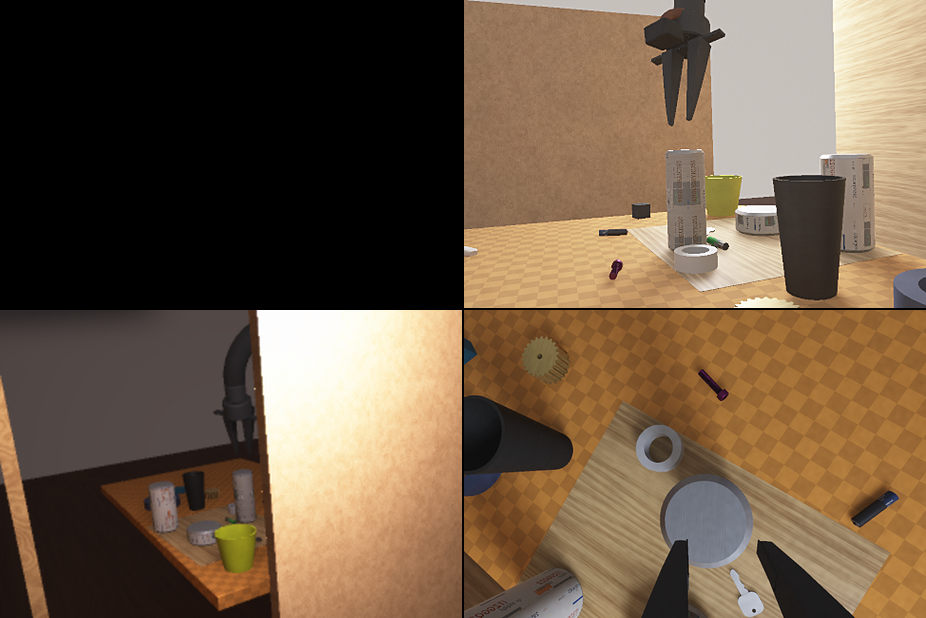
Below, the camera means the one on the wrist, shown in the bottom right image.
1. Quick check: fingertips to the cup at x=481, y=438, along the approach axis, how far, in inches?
Around 5.9 in to go.
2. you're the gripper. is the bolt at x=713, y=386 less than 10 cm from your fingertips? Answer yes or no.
no
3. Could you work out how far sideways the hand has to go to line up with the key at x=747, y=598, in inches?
From here, 2.0 in to the right.
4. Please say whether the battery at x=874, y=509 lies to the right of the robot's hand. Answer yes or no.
yes
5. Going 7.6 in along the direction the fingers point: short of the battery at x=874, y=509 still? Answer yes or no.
no
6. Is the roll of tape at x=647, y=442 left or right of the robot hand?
That's left.
